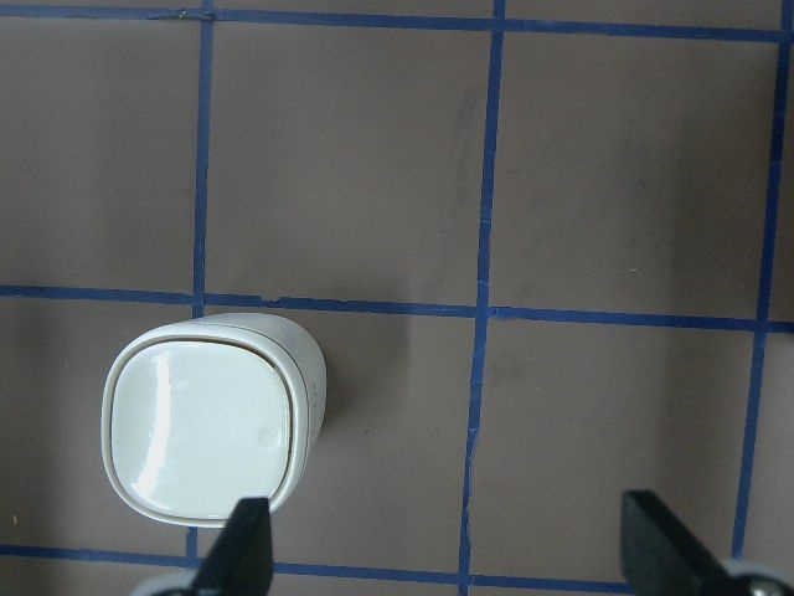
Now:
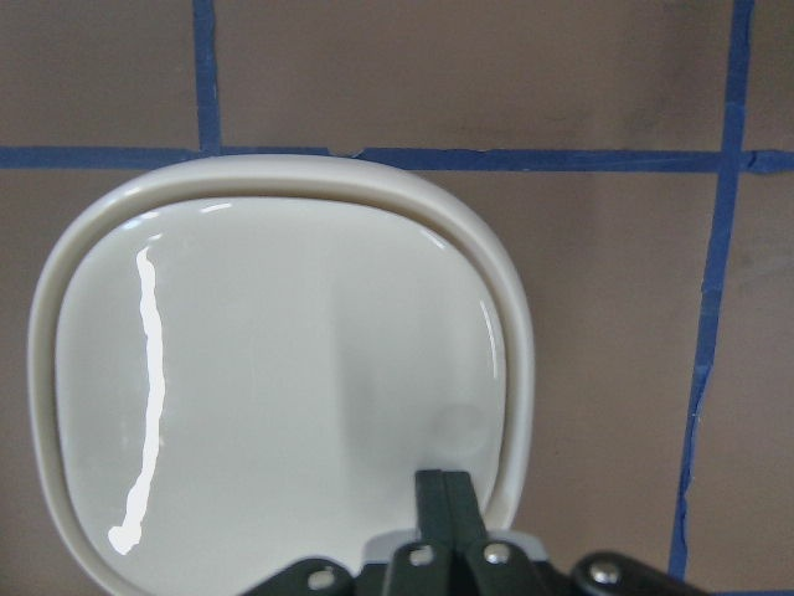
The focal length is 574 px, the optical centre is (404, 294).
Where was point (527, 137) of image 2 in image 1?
[368, 294]
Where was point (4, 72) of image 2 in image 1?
[97, 251]
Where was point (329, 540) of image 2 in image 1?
[217, 485]
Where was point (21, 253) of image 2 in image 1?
[95, 344]
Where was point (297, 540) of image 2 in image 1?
[204, 484]
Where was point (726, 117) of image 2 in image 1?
[478, 288]
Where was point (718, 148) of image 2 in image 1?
[475, 304]
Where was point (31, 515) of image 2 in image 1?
[81, 495]
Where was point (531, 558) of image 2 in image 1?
on the gripper
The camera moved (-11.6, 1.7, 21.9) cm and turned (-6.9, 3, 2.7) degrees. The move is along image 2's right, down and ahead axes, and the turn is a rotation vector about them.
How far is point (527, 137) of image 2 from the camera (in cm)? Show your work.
Match in image 1: (368, 294)
Lens distortion: small
Without the rotation = (368, 294) rotated by (6.9, -3, -2.7) degrees = (336, 227)
Shift in x = 336 - 527 = -191 px
Pixels from centre = 336 - 404 = -68 px
Depth = (focal length * move right - pixels from centre * move ahead) / shift = (574 * (-11.6) - (-68) * 21.9) / (-191) = (-6658.4 - (-1489.2)) / (-191) = -5169.2 / (-191) = 27.1 cm
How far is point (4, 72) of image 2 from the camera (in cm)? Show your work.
Match in image 1: (97, 251)
Lens distortion: small
Without the rotation = (97, 251) rotated by (6.9, -3, -2.7) degrees = (49, 194)
Shift in y = 194 - 72 = 122 px
Pixels from centre = 194 - 294 = -100 px
Depth = (focal length * move down - pixels from centre * move ahead) / shift = (574 * 1.7 - (-100) * 21.9) / 122 = (975.8 - (-2190)) / 122 = 3165.8 / 122 = 25.9 cm
